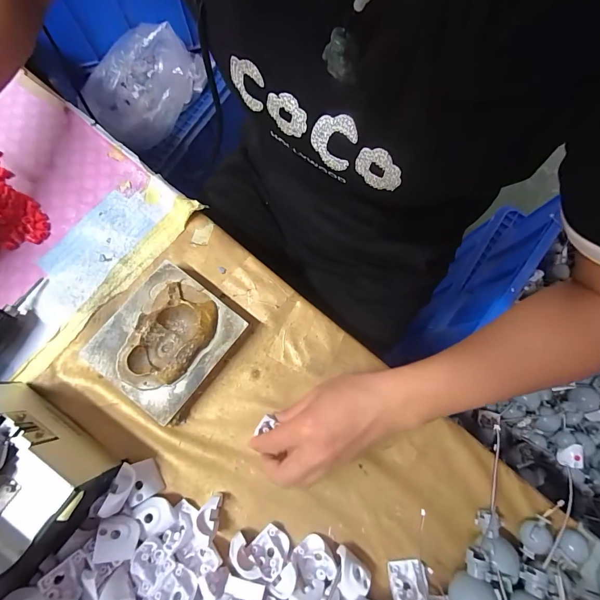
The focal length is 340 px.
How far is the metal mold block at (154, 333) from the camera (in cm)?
32.3
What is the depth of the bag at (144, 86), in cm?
81.7
